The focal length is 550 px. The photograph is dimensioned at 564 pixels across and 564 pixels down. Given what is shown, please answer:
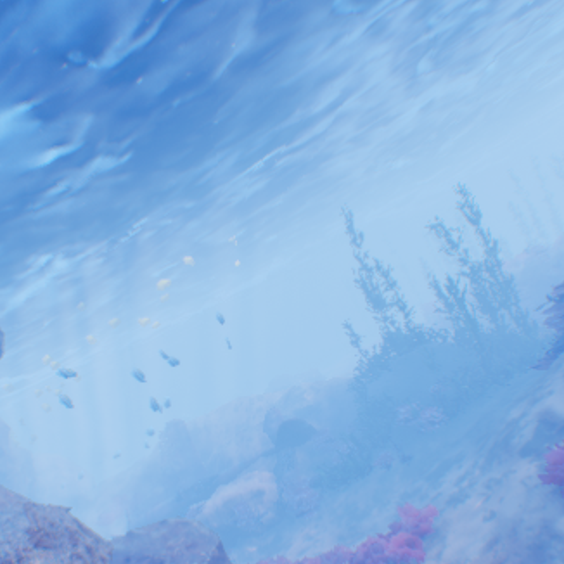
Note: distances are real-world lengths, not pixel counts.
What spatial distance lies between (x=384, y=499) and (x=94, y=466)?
5468 centimetres

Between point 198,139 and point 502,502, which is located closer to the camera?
point 502,502

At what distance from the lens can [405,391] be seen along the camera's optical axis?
76.7ft

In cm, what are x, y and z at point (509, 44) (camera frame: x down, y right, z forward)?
(-1091, 1079, 2941)

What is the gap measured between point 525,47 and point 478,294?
15536 millimetres

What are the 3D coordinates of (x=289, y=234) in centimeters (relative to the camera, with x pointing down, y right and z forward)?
(-369, 58, 5083)

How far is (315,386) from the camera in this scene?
28.8 metres

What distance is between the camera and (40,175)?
16023 mm

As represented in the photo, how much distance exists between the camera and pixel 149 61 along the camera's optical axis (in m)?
13.9

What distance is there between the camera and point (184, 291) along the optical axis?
166ft

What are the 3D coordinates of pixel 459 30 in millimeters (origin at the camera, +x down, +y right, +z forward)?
(-9270, 6719, 23587)

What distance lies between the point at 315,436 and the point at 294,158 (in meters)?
13.4

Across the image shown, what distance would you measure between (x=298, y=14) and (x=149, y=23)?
4.64 m

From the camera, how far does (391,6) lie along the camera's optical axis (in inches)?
719

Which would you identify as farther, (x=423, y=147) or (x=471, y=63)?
(x=423, y=147)

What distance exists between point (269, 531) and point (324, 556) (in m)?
6.78

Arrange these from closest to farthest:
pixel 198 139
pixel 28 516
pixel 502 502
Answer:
pixel 28 516 → pixel 502 502 → pixel 198 139

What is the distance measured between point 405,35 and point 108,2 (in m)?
12.7

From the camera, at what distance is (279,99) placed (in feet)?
66.5

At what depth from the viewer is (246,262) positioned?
53256 millimetres

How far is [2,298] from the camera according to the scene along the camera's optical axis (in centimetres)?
2443

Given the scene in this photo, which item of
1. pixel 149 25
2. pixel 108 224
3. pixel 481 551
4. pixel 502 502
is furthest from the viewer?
pixel 108 224

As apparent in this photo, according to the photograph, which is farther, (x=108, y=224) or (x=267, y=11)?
(x=108, y=224)
